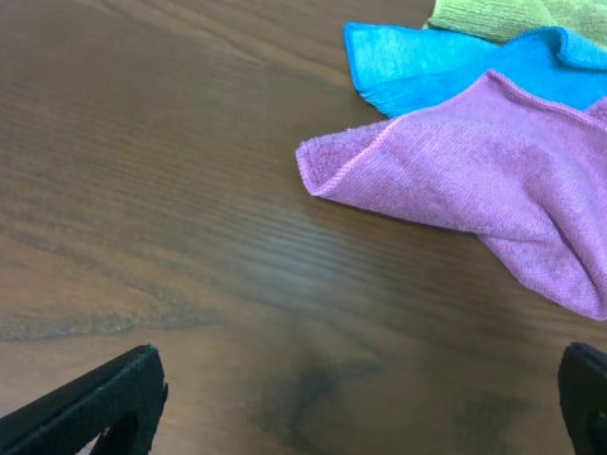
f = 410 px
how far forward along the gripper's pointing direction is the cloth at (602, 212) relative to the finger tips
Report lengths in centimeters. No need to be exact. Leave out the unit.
15
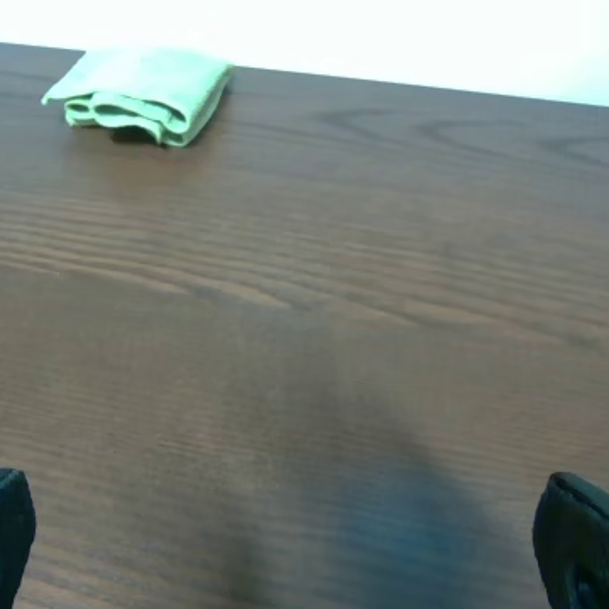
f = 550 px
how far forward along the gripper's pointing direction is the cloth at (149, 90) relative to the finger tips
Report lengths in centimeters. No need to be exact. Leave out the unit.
40
